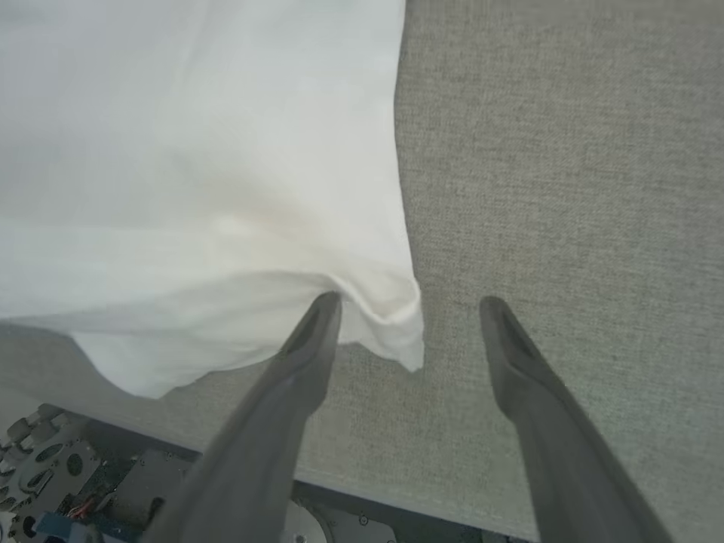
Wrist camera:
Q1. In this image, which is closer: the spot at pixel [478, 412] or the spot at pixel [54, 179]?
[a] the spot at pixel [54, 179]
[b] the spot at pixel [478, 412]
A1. b

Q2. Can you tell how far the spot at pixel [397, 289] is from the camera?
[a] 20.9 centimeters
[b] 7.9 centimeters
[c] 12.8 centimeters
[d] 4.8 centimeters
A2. c

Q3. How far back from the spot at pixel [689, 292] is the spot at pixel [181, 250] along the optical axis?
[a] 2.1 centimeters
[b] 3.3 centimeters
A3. b

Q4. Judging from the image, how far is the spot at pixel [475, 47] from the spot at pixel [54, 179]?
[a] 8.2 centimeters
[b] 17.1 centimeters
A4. b

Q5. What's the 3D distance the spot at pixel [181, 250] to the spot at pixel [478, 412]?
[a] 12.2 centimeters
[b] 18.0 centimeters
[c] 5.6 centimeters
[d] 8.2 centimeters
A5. a

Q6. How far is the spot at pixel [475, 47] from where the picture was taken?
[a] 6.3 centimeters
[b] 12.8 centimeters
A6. b

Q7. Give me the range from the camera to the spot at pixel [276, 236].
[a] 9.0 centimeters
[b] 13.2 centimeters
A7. b

